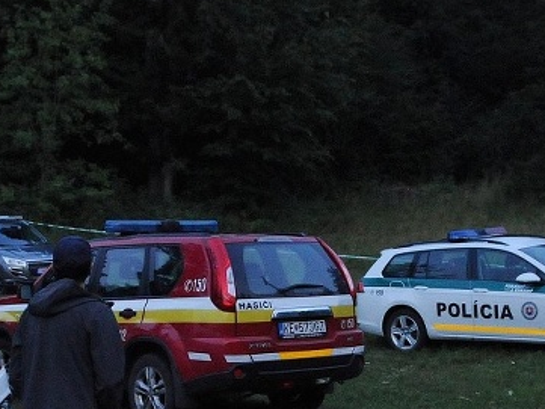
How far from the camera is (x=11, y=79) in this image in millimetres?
37361

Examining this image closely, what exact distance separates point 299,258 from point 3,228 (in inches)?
656

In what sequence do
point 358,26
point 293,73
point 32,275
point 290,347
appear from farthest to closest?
point 358,26, point 293,73, point 32,275, point 290,347

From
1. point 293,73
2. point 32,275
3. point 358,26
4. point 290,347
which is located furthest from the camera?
point 358,26

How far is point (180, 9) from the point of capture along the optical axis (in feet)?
133

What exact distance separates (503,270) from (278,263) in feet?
18.0

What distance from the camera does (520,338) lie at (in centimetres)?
1428

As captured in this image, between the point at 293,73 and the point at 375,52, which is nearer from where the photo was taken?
the point at 293,73

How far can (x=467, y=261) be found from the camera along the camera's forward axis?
589 inches

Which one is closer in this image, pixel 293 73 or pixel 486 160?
pixel 293 73

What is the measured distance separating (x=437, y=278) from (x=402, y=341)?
39.6 inches

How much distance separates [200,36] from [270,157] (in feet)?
16.3

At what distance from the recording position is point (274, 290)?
977cm

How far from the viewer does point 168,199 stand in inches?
1583

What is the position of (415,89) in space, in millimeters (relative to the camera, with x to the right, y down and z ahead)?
(6869, -5519, 55802)

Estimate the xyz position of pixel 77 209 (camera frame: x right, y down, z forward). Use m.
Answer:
(-6.57, 0.15, 37.88)

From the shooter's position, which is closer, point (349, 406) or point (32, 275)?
point (349, 406)

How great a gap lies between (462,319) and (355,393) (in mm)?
3267

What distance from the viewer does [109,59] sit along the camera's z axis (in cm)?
4212

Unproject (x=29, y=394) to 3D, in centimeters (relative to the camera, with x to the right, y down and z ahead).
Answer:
(-110, 86, 505)

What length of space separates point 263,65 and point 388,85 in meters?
14.5

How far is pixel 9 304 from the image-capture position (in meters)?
11.6

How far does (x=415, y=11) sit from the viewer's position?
60132mm
